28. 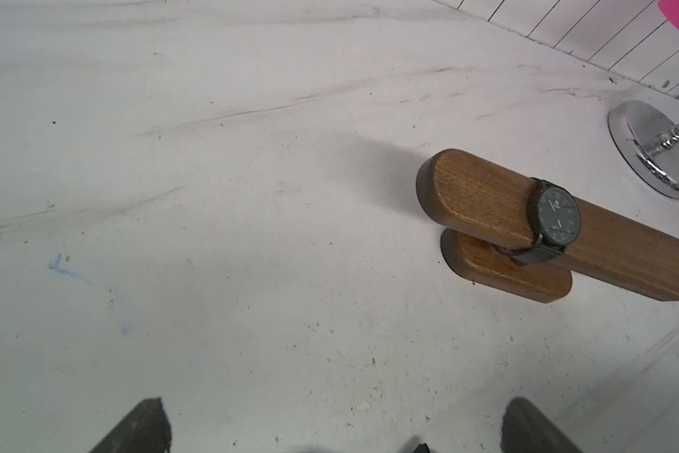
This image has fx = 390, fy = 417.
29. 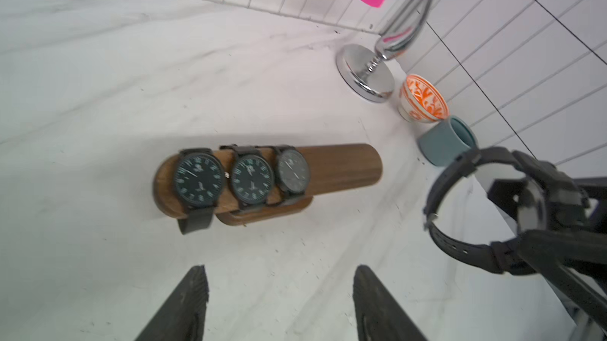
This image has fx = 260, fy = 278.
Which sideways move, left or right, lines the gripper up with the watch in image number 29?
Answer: left
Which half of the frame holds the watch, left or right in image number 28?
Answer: right
